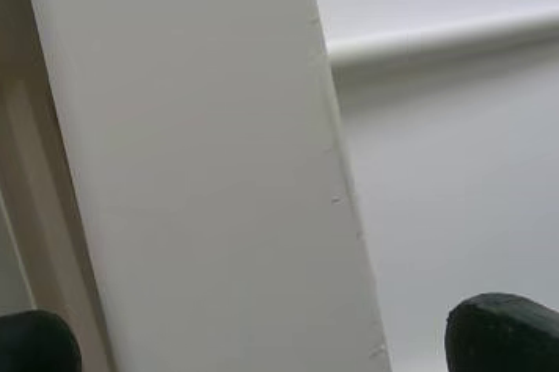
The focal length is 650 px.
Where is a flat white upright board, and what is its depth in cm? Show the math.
Location: (208, 239)
Edges: (97, 280), (360, 225)
Span in the image = √((360 − 97)² + (280 − 225)²) = 269 px
Physical span ≈ 4.6 cm
Distance = focal length × physical span ÷ span in the image = 650 × 4.6 ÷ 269 = 11.1 cm
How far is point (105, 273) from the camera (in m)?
0.111
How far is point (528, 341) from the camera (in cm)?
8.2
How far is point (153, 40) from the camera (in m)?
0.106
